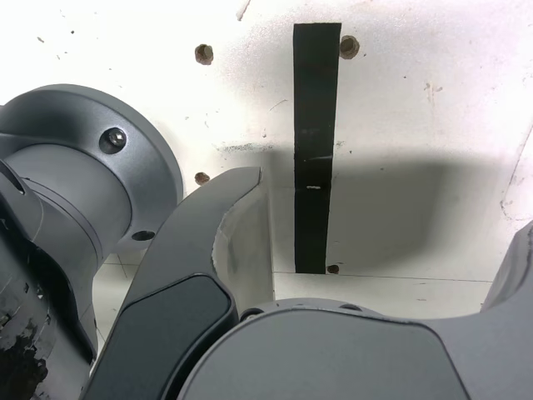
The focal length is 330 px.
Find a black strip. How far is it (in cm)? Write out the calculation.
Position in the image: (314, 151)
Edges: (294, 148), (333, 148)
Span in the image = 333 - 294 = 39 px
Real span ≈ 2.0 cm
Depth = focal length × real span / span in the image = 330 × 2.0 / 39 = 16.9 cm
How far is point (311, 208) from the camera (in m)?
0.19
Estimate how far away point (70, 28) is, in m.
0.15
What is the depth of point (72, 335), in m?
0.13
